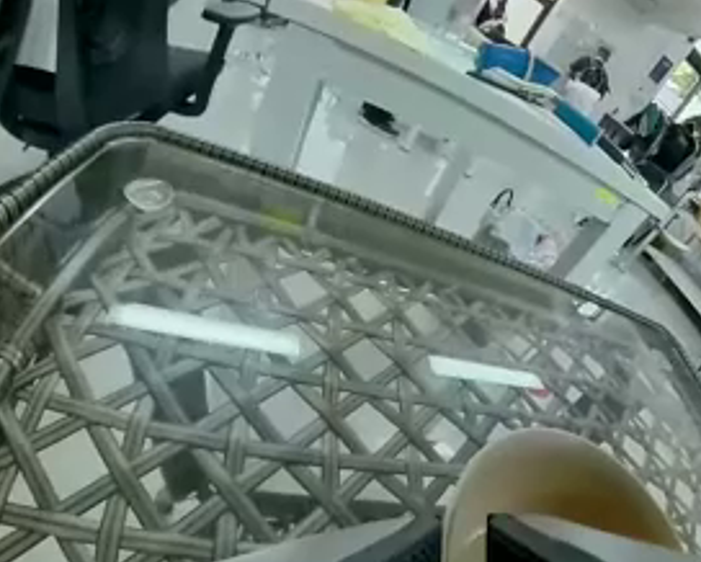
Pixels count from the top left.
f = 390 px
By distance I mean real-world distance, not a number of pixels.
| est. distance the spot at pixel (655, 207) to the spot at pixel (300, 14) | 54.4 cm |
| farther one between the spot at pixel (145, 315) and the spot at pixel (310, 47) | the spot at pixel (310, 47) |
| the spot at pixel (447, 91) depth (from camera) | 40.4 cm |
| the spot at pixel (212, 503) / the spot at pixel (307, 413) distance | 5.9 cm |
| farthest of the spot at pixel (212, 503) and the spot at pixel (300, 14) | the spot at pixel (300, 14) |
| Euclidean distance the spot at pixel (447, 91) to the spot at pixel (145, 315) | 36.8 cm |
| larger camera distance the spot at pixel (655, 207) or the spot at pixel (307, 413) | the spot at pixel (655, 207) |
